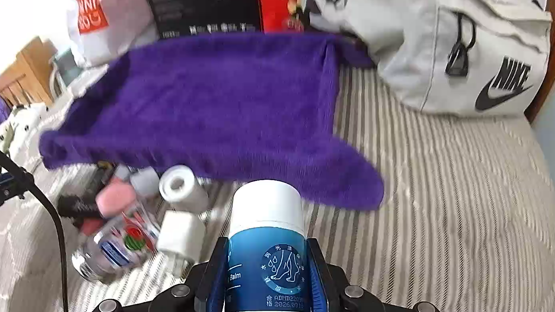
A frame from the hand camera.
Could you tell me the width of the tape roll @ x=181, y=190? Close to 26 millimetres.
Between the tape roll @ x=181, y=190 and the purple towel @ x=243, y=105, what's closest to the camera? The tape roll is closer.
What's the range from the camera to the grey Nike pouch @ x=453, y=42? About 148 millimetres.
